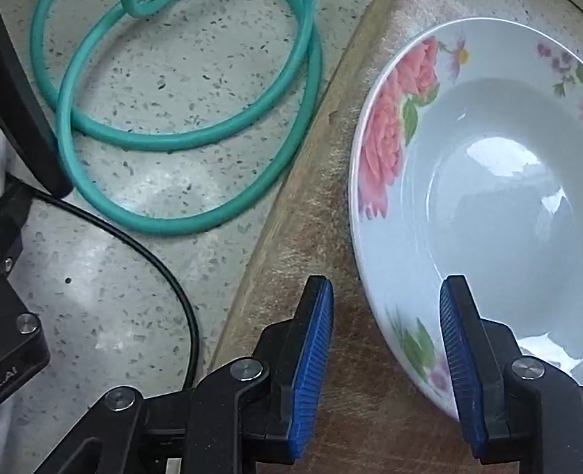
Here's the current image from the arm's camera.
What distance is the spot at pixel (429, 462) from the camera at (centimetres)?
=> 14.9
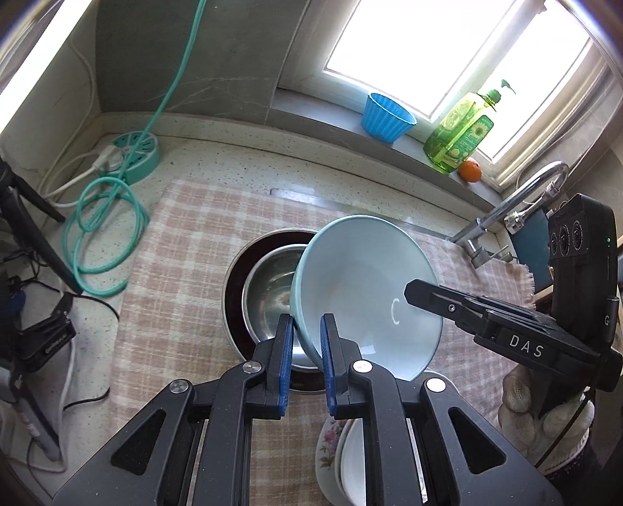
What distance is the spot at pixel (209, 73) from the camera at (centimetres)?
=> 27.3
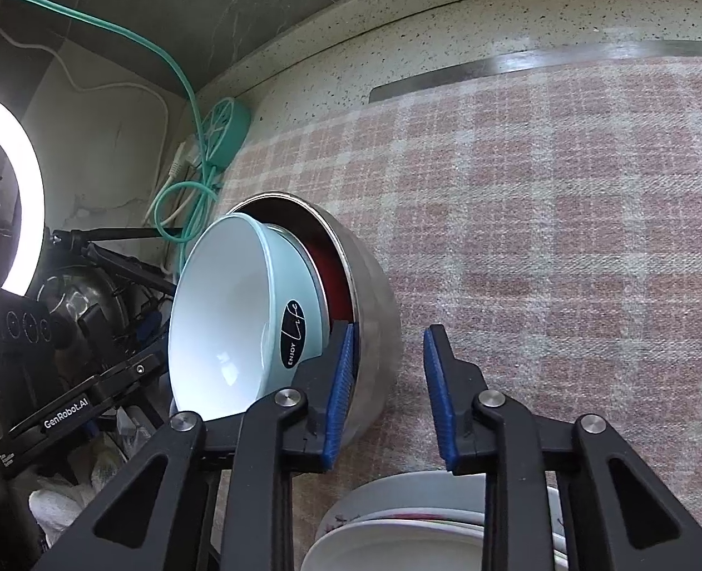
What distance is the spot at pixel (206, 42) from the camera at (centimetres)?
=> 34.9
